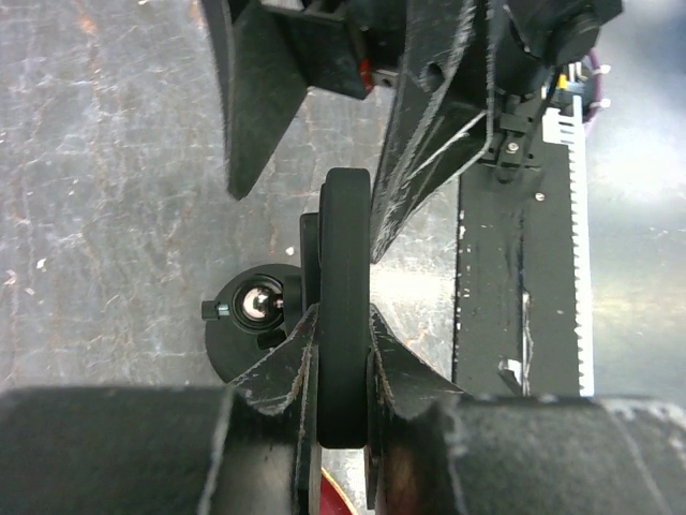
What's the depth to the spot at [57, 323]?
~333 millimetres.
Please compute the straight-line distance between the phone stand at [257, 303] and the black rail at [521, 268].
~286 millimetres.
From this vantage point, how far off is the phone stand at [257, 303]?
~182 millimetres.
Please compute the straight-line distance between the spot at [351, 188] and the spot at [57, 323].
~331 millimetres.
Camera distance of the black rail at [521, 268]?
~387 millimetres.
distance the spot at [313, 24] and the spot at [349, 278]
~142 millimetres.
